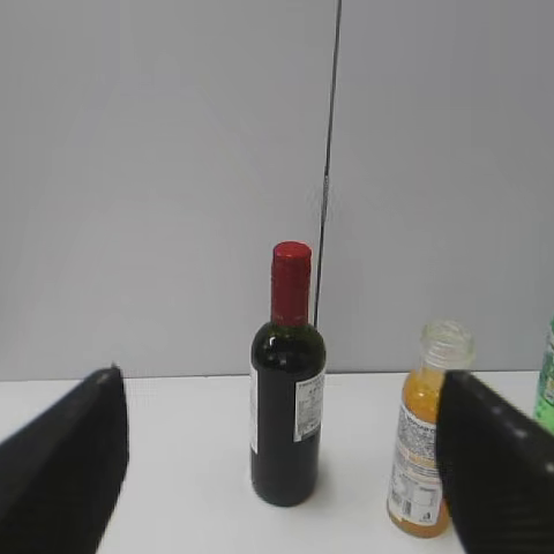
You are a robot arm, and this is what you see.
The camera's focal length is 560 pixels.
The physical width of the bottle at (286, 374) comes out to 5.8 centimeters.
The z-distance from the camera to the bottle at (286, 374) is 43.6 centimeters.
